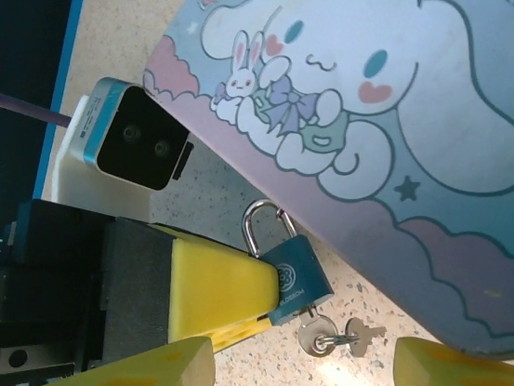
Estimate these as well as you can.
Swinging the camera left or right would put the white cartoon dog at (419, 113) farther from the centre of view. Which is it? Left.
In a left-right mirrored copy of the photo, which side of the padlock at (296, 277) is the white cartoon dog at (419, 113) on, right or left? Left.
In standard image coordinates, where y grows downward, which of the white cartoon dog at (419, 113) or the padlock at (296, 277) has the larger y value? The padlock.
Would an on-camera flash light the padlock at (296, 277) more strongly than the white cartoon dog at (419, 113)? No.
